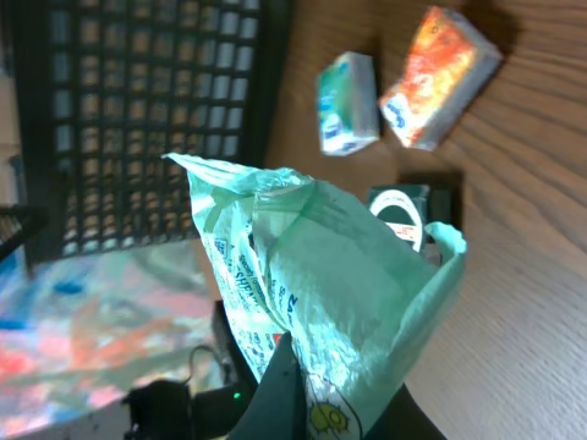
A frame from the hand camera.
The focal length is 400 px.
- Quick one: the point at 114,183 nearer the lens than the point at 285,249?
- Nope
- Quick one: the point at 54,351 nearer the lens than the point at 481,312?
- Nope
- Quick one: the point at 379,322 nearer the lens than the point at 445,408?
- Yep
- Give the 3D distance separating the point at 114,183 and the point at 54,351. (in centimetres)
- Approximately 83.5 cm
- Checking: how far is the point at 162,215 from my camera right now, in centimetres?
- Approximately 51.8 cm
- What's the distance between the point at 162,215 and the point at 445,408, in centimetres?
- Approximately 39.6 cm
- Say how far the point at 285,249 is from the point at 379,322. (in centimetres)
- Approximately 2.9 cm
